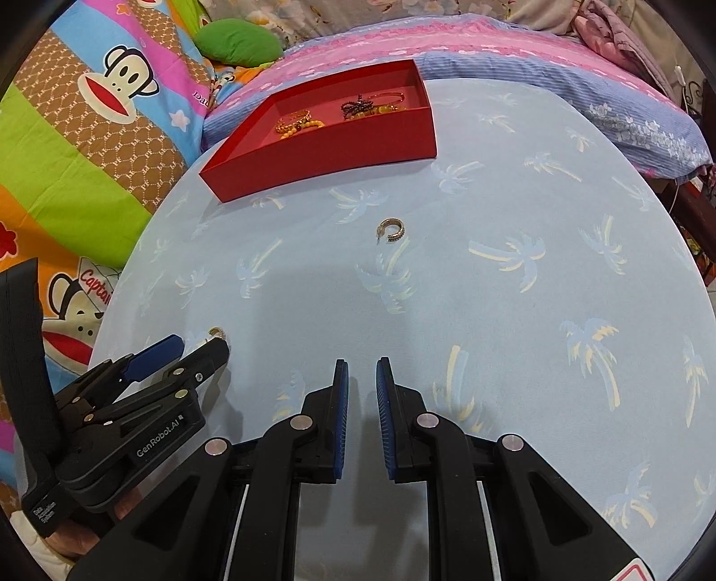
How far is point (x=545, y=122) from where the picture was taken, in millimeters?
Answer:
That's 211 millimeters.
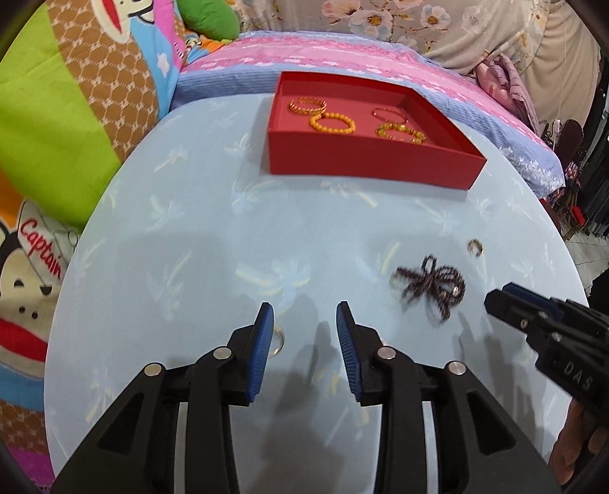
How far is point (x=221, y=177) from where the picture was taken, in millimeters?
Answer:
That's 218 millimeters.
